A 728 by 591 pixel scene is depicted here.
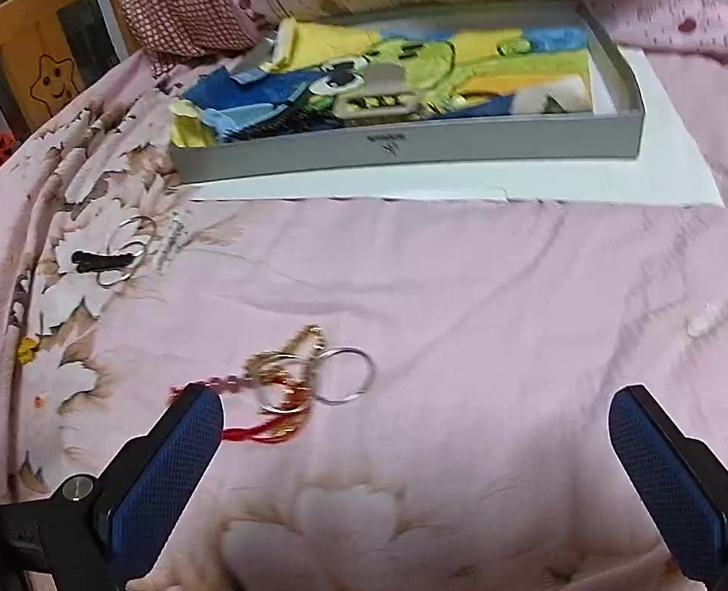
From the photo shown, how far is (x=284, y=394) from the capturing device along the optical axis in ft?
0.664

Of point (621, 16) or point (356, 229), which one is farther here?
point (621, 16)

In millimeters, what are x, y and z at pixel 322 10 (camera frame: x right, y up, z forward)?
(-53, 309, 438)

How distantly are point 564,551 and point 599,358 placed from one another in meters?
0.081

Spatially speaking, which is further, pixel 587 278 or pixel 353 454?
pixel 587 278

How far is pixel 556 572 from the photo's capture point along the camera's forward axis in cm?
12.5

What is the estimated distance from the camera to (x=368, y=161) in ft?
0.982

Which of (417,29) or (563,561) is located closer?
(563,561)

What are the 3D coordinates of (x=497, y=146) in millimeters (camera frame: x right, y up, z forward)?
(81, 92, 267)

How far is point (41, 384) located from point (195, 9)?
0.465m

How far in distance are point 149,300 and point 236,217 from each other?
0.081 meters

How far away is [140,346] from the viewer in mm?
236

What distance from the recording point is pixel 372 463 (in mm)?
171

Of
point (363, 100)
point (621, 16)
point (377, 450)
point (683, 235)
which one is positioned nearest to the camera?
point (377, 450)

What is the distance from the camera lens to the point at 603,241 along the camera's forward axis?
0.697 ft

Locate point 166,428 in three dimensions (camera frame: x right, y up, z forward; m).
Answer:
(-0.042, -0.028, 0.090)

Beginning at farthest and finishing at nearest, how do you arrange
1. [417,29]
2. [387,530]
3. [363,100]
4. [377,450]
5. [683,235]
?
[417,29], [363,100], [683,235], [377,450], [387,530]

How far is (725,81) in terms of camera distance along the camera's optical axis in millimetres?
279

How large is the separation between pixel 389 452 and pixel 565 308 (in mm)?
99

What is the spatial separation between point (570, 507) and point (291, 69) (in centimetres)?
46.9

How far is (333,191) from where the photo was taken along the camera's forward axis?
0.294 meters

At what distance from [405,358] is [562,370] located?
0.067m

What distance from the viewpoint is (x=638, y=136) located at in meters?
0.237
